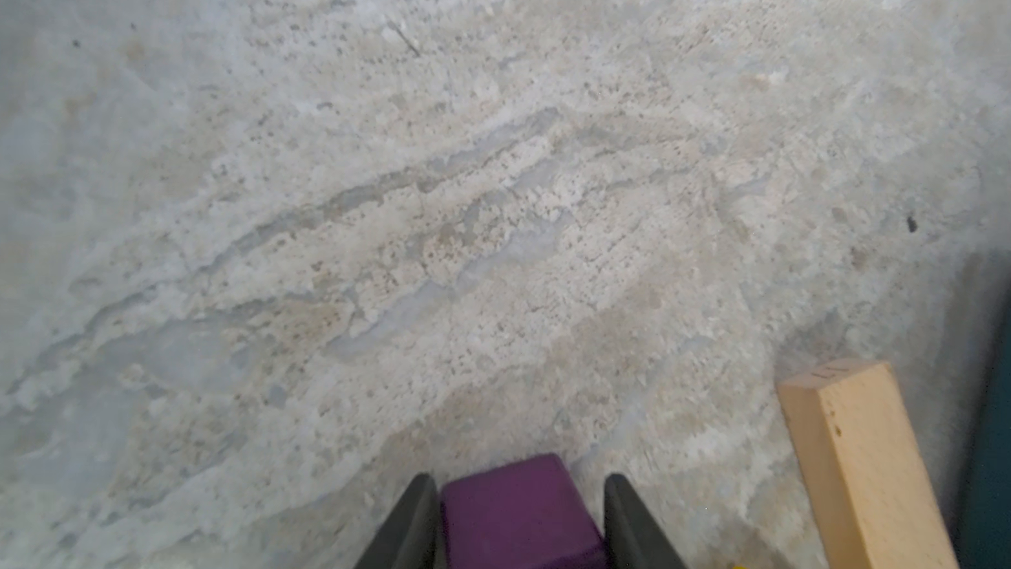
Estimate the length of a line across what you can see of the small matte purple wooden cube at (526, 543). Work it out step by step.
Real span ≈ 2.8 cm
Edge pixels: (446, 551), (601, 536)
Apparent span = √((601 - 446)² + (551 - 536)²) = 156 px
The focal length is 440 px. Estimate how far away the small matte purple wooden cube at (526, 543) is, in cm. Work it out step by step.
Distance = focal length · real span / apparent span = 440 · 2.8 / 156 = 7.9 cm
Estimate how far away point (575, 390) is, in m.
0.109
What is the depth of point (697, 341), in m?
0.118
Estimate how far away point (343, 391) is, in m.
0.098
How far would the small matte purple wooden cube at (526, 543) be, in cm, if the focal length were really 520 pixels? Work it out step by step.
Distance = focal length · real span / apparent span = 520 · 2.8 / 156 = 9.3 cm
